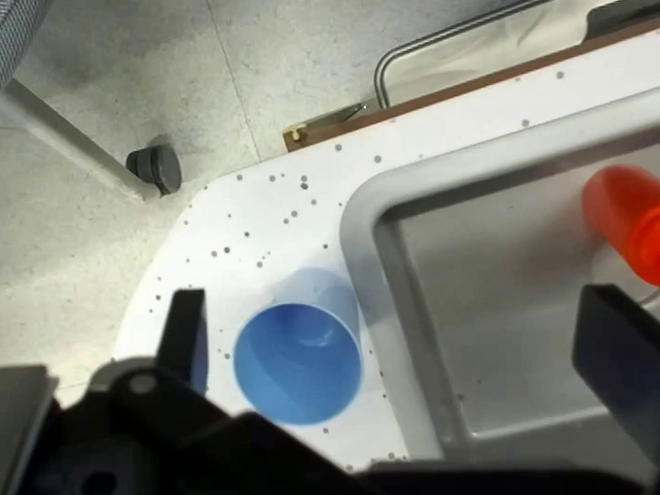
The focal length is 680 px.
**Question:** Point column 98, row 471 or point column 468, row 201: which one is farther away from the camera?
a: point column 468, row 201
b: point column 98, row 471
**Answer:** a: point column 468, row 201

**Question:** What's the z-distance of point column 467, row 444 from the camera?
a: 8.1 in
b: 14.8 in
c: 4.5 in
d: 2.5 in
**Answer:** b: 14.8 in

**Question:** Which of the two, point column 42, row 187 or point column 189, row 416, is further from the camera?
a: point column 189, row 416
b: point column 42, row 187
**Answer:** b: point column 42, row 187

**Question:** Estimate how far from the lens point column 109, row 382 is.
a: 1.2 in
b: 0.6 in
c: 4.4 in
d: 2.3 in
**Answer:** c: 4.4 in

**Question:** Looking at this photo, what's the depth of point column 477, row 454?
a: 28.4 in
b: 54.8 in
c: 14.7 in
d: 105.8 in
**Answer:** c: 14.7 in

